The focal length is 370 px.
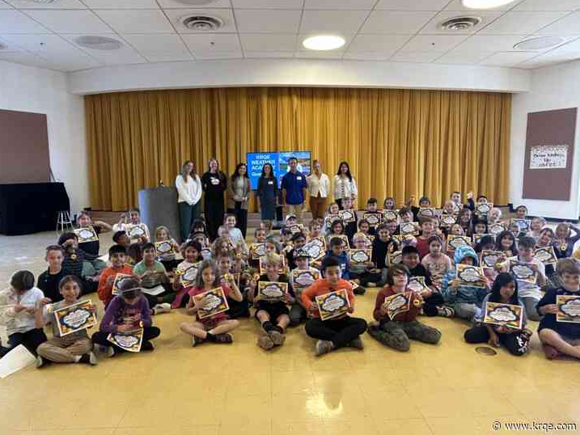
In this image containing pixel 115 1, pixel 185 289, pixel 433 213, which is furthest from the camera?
pixel 433 213

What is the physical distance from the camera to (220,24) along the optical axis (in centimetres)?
578

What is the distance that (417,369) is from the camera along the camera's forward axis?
2.67m

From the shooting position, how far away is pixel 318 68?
26.1 feet

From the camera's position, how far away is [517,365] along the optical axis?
2707mm

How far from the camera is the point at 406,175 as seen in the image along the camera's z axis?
9.19m

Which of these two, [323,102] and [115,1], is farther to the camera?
[323,102]

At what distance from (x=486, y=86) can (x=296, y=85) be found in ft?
14.5

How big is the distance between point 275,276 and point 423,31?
515 cm

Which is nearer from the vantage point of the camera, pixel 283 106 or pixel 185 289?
pixel 185 289

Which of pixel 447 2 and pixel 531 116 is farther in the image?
pixel 531 116

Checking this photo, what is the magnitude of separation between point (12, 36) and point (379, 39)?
248 inches

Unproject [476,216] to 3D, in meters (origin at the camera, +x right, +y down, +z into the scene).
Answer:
(3.00, -0.02, 6.01)

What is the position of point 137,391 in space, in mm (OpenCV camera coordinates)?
(-997, 1136, 2416)

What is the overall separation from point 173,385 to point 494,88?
9242 mm

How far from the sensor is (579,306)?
2.77m

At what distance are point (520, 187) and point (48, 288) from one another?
9.97m

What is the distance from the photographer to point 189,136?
8.79 meters

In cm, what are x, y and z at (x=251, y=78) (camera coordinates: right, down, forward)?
(-82, -295, 783)

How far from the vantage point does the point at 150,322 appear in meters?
3.05

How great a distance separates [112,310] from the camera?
2.94 m

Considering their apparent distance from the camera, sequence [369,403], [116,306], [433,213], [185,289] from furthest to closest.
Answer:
[433,213] → [185,289] → [116,306] → [369,403]

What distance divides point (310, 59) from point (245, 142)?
2.31 meters
